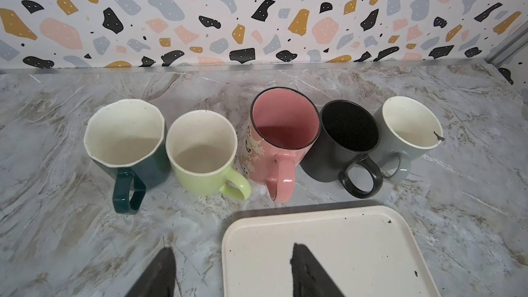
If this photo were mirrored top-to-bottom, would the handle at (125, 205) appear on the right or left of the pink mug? left
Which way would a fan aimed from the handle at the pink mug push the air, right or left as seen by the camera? right
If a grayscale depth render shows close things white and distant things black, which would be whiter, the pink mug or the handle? the handle
